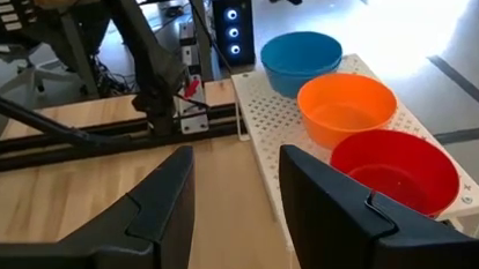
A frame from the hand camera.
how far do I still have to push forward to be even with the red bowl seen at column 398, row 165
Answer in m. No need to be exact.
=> It's 0.27 metres.
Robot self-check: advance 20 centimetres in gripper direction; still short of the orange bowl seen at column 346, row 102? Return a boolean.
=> true
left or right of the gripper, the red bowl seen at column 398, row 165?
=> Right, no doubt.
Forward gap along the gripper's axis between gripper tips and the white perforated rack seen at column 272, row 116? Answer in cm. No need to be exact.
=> Roughly 40 centimetres ahead of the tips.
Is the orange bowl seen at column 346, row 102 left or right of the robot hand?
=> Right, as far as I can tell.
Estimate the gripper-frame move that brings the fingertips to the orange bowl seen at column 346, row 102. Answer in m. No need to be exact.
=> Shift 0.17 metres right, 0.13 metres down and 0.38 metres forward.
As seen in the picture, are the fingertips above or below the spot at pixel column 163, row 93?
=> The fingertips appear below the spot at pixel column 163, row 93 in the picture.
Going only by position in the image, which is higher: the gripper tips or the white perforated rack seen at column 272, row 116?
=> In the image, the white perforated rack seen at column 272, row 116 appears higher than the gripper tips.
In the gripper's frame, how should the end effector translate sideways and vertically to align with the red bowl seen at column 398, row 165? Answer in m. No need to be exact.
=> In gripper coordinates, pointing the fingers straight at the red bowl seen at column 398, row 165 calls for a shift of 0.20 metres right and 0.16 metres down.
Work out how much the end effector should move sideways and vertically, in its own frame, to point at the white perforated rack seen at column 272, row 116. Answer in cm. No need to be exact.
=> Move 8 centimetres right and 15 centimetres down.
